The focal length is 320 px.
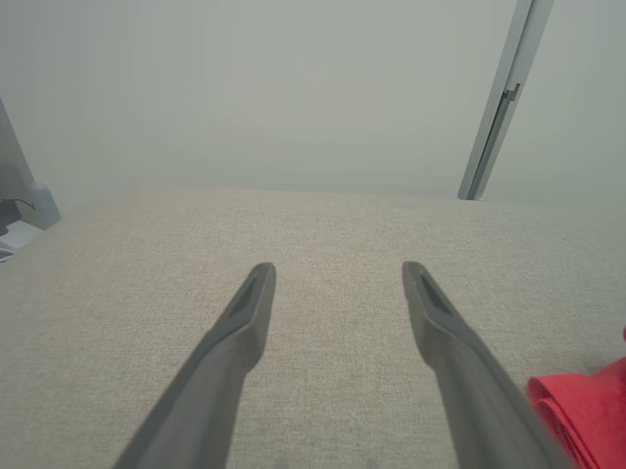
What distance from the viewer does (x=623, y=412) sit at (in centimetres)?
15.2

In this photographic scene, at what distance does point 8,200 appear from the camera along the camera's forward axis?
1.010 metres

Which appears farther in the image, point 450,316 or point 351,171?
point 351,171

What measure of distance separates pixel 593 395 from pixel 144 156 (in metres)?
0.767

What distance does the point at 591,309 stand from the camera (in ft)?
0.806

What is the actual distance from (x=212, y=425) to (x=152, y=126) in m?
0.701

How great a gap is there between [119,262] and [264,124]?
433 mm

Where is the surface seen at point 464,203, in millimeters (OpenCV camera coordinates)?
(213, -44, 434)

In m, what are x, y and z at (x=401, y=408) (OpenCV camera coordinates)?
(0.052, 0.104, 0.181)

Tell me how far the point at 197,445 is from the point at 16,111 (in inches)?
32.99

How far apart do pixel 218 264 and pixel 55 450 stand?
162mm

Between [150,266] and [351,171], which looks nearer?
[150,266]

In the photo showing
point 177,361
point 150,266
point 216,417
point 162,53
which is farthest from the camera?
point 162,53

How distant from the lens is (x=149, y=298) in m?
0.259

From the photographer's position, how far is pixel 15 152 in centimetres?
68.1

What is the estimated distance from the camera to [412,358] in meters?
0.209

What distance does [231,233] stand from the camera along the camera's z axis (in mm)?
338

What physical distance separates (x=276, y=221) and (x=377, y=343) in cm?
19.2

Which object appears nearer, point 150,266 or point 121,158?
point 150,266

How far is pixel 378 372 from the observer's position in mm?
201

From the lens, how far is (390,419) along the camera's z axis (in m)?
0.177

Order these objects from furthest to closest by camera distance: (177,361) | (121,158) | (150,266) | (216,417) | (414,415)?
1. (121,158)
2. (150,266)
3. (177,361)
4. (414,415)
5. (216,417)

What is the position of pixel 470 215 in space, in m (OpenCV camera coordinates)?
(0.201, -0.024, 0.394)
